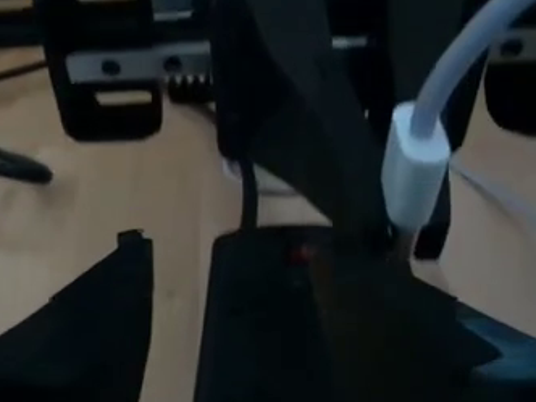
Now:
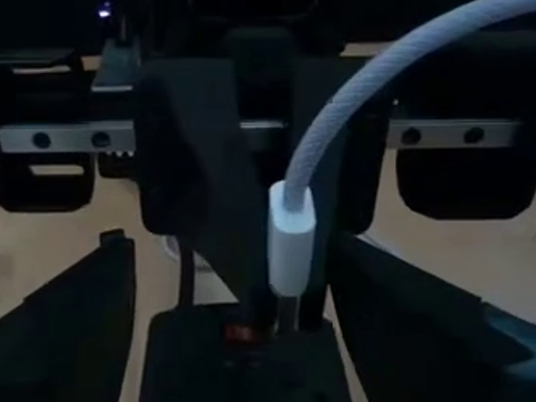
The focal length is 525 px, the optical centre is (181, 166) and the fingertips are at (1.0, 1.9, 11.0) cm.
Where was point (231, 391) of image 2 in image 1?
[298, 310]
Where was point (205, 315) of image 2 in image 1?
[270, 237]
